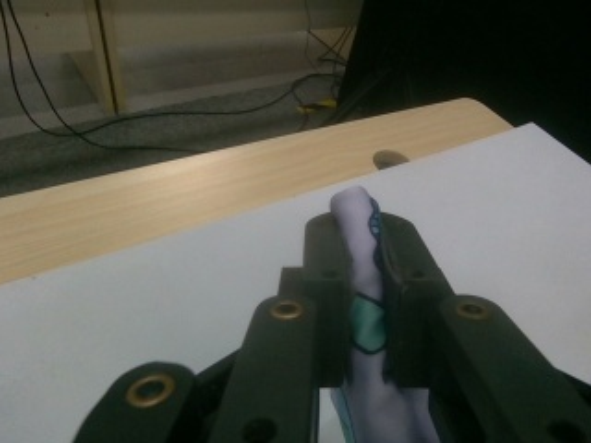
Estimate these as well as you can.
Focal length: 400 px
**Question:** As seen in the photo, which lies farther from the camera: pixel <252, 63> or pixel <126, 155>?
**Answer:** Pixel <252, 63> is further.

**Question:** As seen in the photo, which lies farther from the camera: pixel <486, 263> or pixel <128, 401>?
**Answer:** Pixel <486, 263> is further.

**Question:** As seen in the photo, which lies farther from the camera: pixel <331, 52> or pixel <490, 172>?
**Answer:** Pixel <331, 52> is further.

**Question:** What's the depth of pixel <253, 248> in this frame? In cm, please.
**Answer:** It's about 31.3 centimeters away.

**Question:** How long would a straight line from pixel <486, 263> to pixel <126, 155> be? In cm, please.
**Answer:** Close to 121.7 centimeters.

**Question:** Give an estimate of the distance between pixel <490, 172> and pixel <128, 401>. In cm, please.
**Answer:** Around 46.3 centimeters, point to point.

